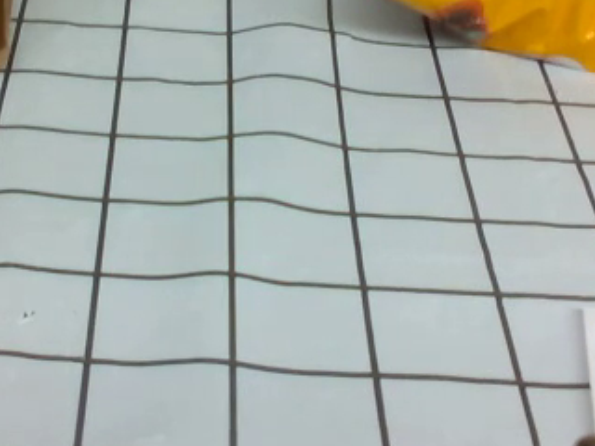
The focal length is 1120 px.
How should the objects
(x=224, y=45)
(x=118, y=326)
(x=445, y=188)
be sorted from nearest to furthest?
1. (x=118, y=326)
2. (x=445, y=188)
3. (x=224, y=45)

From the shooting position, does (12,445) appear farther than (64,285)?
No

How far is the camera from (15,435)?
34.2 centimetres

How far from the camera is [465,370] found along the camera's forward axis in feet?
1.282

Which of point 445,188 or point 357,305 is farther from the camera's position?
point 445,188

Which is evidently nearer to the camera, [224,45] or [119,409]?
[119,409]

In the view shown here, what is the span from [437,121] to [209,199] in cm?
11.8

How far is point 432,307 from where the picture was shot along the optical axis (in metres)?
0.411

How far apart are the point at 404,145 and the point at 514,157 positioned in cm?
4.6

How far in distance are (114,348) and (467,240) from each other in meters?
0.148

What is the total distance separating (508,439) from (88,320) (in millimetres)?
144

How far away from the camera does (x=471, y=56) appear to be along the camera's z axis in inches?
21.29

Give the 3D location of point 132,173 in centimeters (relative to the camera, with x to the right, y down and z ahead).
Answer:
(-6.5, -2.0, 44.3)

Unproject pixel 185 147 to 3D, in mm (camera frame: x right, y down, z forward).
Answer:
(-46, -31, 459)

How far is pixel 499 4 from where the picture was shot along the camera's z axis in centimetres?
50.9

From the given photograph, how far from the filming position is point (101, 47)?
19.85 inches

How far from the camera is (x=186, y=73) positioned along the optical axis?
0.499 m

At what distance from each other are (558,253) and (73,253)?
0.185 meters

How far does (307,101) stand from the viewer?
496 millimetres

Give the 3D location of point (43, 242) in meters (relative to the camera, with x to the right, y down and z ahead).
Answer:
(-0.093, 0.007, 0.406)

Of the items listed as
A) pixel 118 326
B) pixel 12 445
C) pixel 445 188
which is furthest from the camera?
pixel 445 188

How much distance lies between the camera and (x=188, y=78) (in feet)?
1.629

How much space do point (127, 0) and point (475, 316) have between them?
0.779 ft
